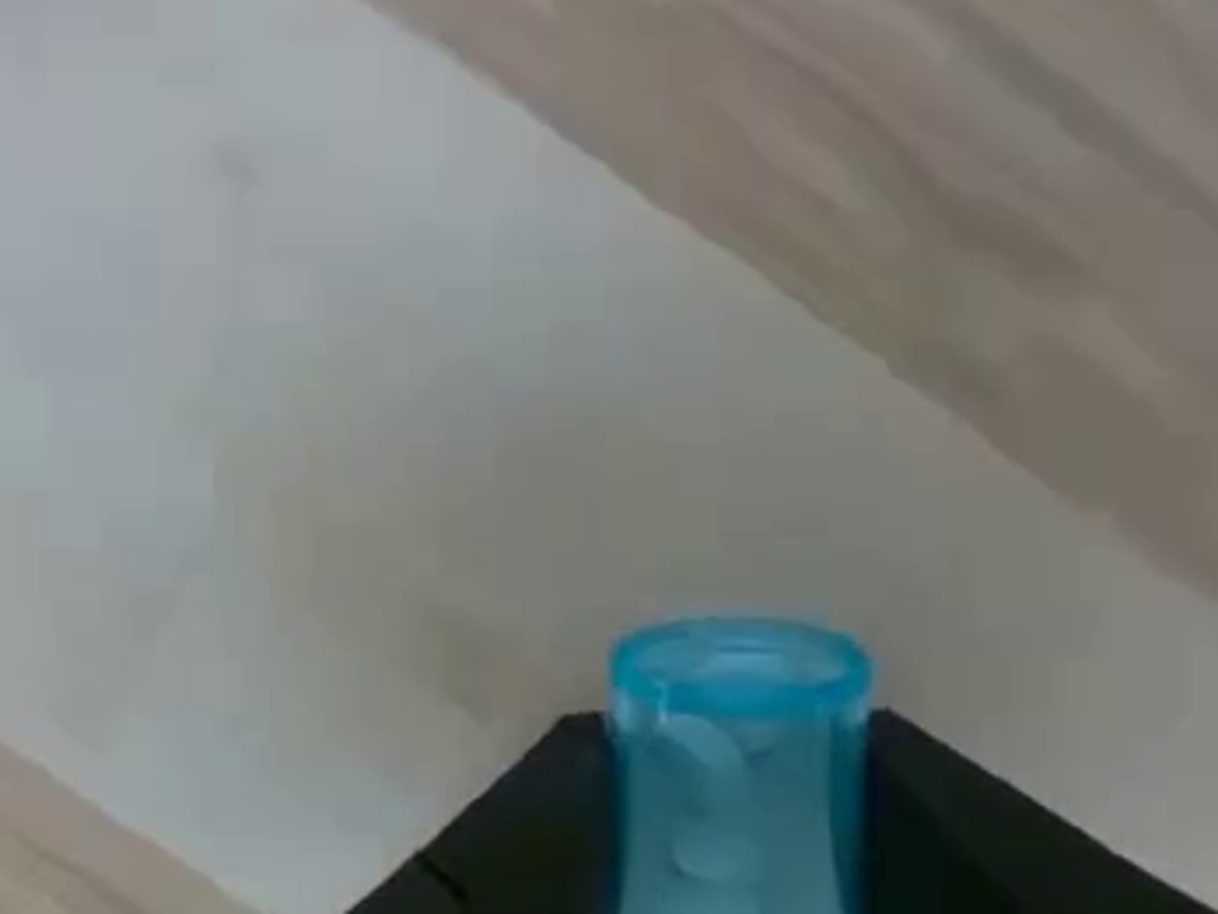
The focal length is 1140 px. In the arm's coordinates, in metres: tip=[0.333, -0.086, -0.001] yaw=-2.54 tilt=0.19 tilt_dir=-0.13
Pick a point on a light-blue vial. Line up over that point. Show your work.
Light-blue vial: at (740, 688)
Spot straight below the gripper: (722, 769)
Error right in the picture ≈ 0.002 m
Error up in the picture ≈ 0.012 m
Picture right, in the arm's axes = (cos(yaw), sin(yaw)) = (cos(-2.54), sin(-2.54)) = (-0.824, -0.566)
Picture up, in the arm's axes = (-sin(yaw), cos(yaw)) = (0.566, -0.824)
Move = error right · picture right + error up · picture up = 0.002 · (-0.824, -0.566) + 0.012 · (0.566, -0.824) = (0.005, -0.011) m
New position = tip + move = (0.333, -0.086) + (0.005, -0.011) = (0.338, -0.097) m
Length of the move = √(0.005² + (-0.011)²) = 0.012 m
Lined up before the move (within 0.02 m)? 0.012 < 0.02, so yes
